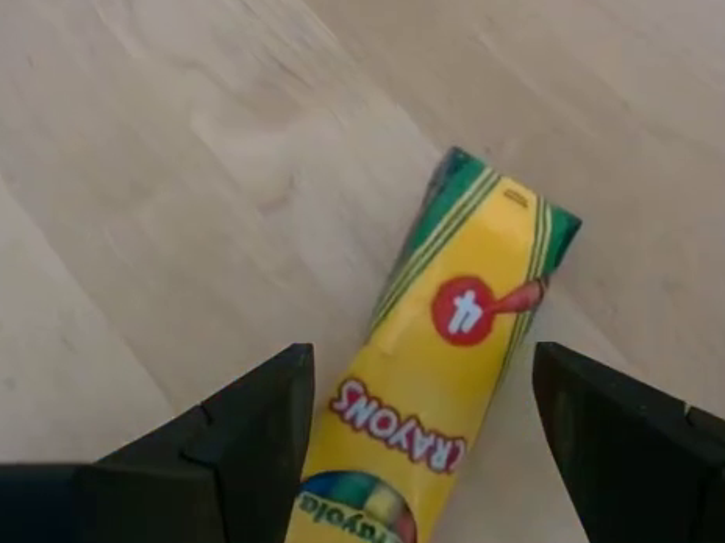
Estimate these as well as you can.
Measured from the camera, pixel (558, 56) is 134 millimetres away.
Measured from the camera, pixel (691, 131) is 129 millimetres away.
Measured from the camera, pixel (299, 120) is 133 millimetres away.
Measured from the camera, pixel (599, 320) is 122 millimetres away.
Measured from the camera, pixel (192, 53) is 137 millimetres away.
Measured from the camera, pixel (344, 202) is 129 millimetres away.
